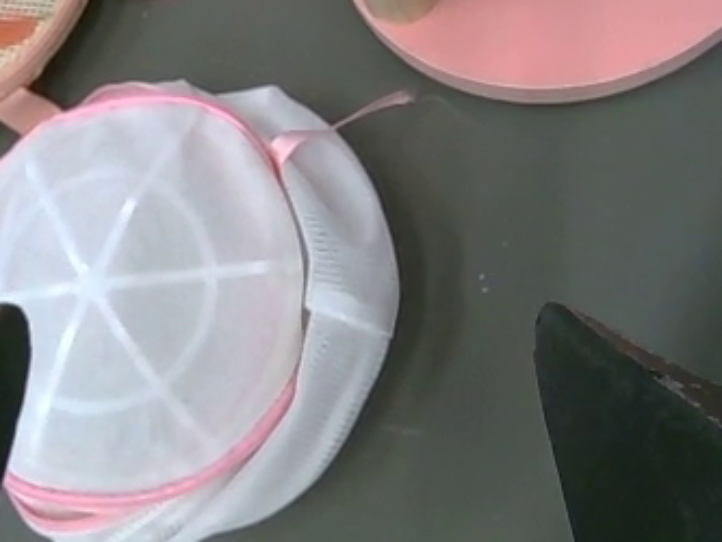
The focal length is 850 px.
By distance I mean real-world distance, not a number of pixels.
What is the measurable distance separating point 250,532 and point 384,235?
12.6 cm

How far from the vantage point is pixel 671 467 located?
0.332ft

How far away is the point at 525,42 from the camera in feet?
1.02

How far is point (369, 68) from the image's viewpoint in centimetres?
35.3

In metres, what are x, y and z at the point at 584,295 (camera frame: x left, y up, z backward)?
(-0.081, -0.009, -0.318)

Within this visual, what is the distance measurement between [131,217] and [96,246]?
0.02 m

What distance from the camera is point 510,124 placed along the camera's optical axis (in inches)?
13.16

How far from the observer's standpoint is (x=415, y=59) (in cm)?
32.2

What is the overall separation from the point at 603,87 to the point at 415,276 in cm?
9.8

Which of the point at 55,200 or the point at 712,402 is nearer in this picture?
the point at 712,402

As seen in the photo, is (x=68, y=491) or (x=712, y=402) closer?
(x=712, y=402)

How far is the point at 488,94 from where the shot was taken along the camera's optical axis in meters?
0.32

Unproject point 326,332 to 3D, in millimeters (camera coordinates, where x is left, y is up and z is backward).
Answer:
(13, -22, -307)

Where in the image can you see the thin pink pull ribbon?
[293,142]

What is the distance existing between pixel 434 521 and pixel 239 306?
0.11 meters

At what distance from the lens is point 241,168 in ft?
1.01

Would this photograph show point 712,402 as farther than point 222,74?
No

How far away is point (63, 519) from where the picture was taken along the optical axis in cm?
29.7
